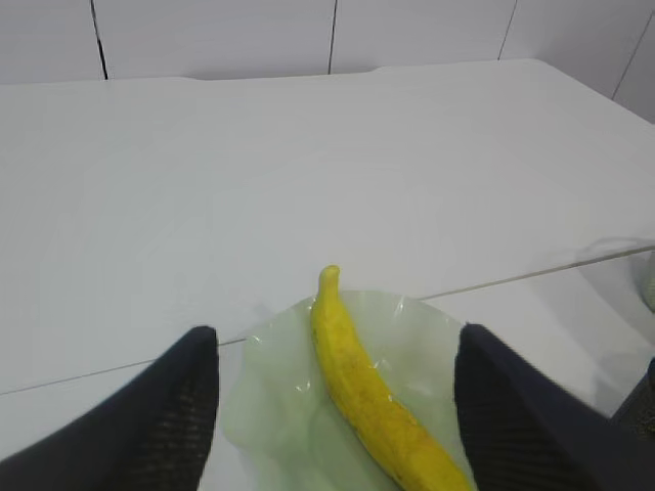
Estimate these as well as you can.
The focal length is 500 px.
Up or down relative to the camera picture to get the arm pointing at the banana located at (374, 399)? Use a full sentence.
To point straight at the banana located at (374, 399), the robot's hand shifts in its camera picture down.
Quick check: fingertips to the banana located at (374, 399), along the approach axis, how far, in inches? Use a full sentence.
The axial distance from the jaws to the banana located at (374, 399) is 8.3 inches.
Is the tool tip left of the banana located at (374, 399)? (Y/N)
Y
